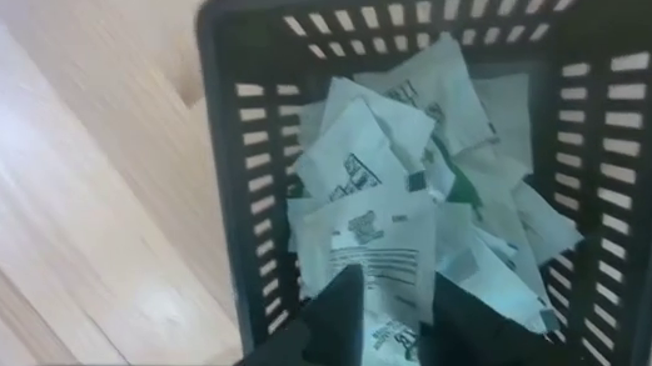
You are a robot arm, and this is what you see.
How much further along its pointing direction must the tool tip go to reach the level of the black slotted bin @ (x=602, y=44)? Answer: 2.2 cm
What left-right shift would put the TCP in line with the black slotted bin @ (x=602, y=44)? Answer: right 5.8 cm
